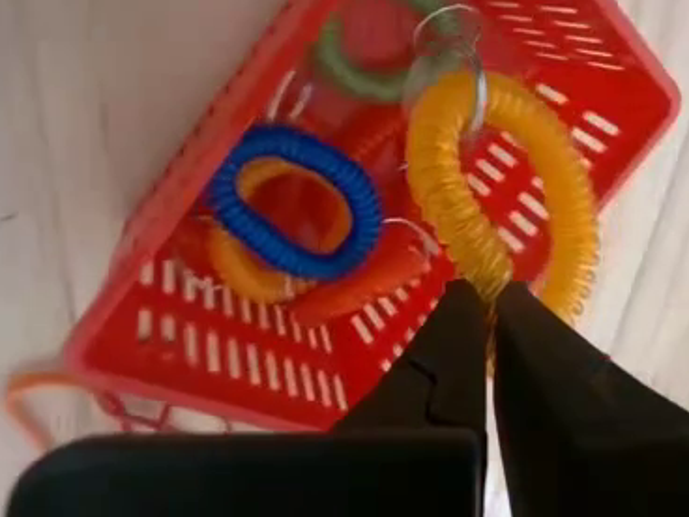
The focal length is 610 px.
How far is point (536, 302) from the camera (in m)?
0.10
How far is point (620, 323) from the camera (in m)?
0.34
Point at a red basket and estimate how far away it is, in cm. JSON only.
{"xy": [173, 341], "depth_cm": 16.3}
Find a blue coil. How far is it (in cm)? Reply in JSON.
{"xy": [270, 141], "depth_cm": 16.7}
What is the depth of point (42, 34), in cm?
15.3
